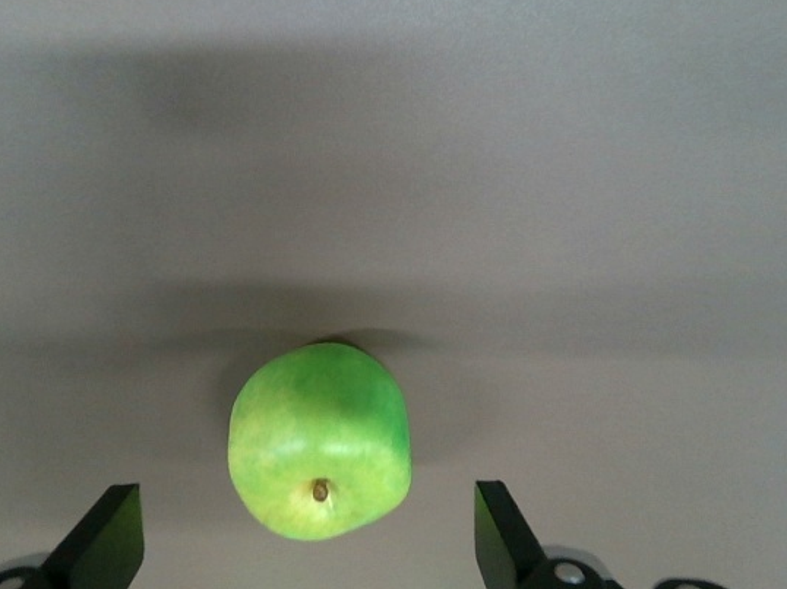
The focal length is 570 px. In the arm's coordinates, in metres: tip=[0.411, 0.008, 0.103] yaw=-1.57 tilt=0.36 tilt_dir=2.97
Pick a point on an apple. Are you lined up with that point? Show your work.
Apple: pixel (318, 427)
Going straight down, the gripper lands at: (333, 310)
Gap right in the image ≈ -0.002 m
Gap up in the image ≈ -0.018 m
Image right, in the arm's axes = (cos(yaw), sin(yaw)) = (cos(-1.57), sin(-1.57)) = (0.001, -1.000)
Image up, in the arm's axes = (-sin(yaw), cos(yaw)) = (1.000, 0.001)
Move = gap right × image right + gap up × image up = -0.002 × (0.001, -1.000) + (-0.018) × (1.000, 0.001) = (-0.018, 0.002) m
Target = tip + move = (0.411, 0.008) + (-0.018, 0.002) = (0.393, 0.010) m
Length of the move = √((-0.018)² + 0.002²) = 0.018 m
Lined up (within 0.02 m)? 0.018 < 0.02, so yes
